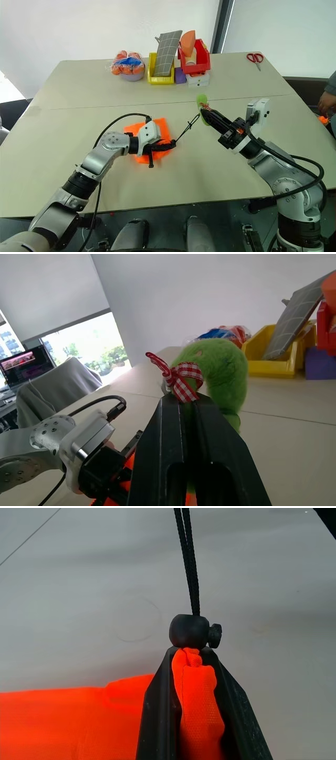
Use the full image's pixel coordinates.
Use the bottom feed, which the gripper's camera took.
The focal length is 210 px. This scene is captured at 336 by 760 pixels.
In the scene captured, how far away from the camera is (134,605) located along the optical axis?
18.8 centimetres

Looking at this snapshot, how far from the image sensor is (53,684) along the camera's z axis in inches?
5.64

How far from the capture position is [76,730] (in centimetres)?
12.2

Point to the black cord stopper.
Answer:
[192, 630]

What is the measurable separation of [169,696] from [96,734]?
0.078 metres

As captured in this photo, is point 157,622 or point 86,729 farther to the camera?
point 157,622

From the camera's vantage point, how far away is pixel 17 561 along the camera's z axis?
0.257 m

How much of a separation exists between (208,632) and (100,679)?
91mm

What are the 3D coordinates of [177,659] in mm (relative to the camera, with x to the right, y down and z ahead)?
(3, 9, 75)

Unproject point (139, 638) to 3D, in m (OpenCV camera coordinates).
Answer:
(-0.022, 0.003, 0.164)

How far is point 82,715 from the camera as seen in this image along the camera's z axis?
0.126 meters

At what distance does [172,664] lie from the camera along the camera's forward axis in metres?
0.083

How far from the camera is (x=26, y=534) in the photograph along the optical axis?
304mm

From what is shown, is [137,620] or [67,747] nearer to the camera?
[67,747]

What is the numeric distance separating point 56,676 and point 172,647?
0.332 feet

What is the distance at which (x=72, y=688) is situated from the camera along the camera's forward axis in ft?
0.459

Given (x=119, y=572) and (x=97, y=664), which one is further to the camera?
(x=119, y=572)

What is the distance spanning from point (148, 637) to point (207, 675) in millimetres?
104
